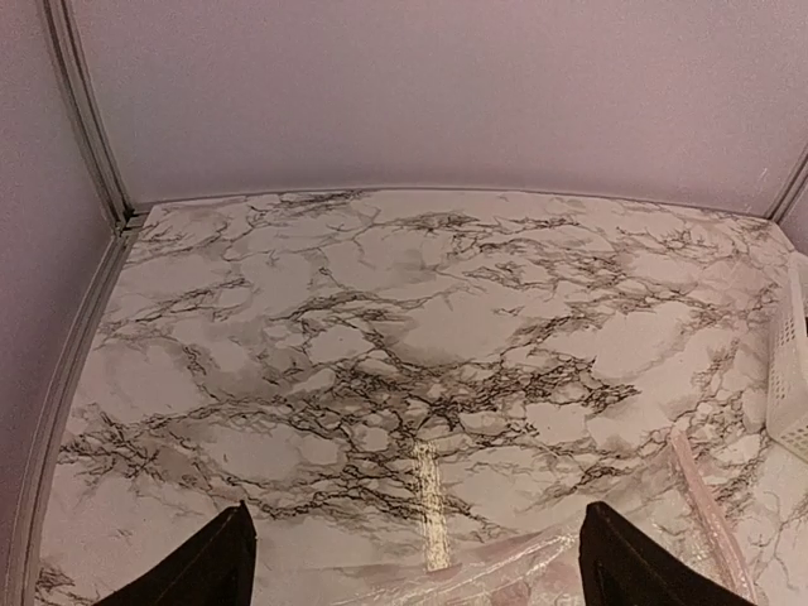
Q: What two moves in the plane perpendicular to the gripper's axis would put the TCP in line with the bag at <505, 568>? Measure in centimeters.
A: right by 6.7 centimeters; down by 19.3 centimeters
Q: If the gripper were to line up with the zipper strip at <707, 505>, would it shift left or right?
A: right
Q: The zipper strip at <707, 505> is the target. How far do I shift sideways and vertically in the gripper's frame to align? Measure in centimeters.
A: right by 26.2 centimeters; down by 19.1 centimeters
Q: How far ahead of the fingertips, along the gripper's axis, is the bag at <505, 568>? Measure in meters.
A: 0.102 meters
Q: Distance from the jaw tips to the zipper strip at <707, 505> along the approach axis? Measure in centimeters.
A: 13.0 centimeters
